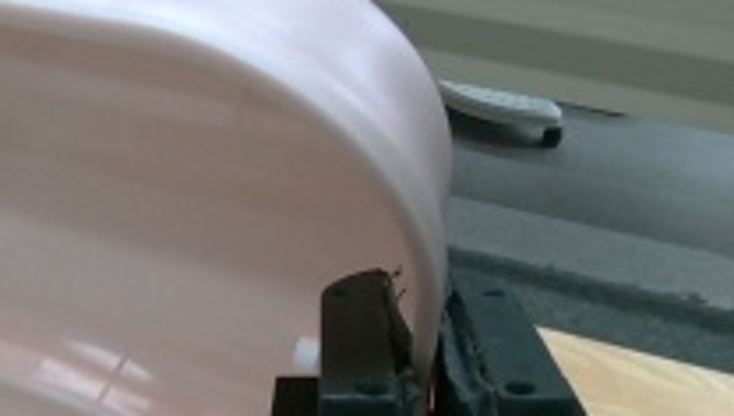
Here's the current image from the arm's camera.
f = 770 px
The distance between the lens and the point at (718, 350) is 1.37 meters.
By my estimate, the point at (545, 287) is 1.50 meters from the camera.
The estimated depth of the point at (467, 266) from the camera is 1.54 meters.
From where the picture was taken, the point at (651, 319) is about 1.44 meters away.
The camera sees the point at (658, 181) at a depth of 1.88 meters.
The distance between the lens and the point at (598, 79) is 1.44 meters.
Measured from the camera, the point at (601, 255) is 1.60 meters away.
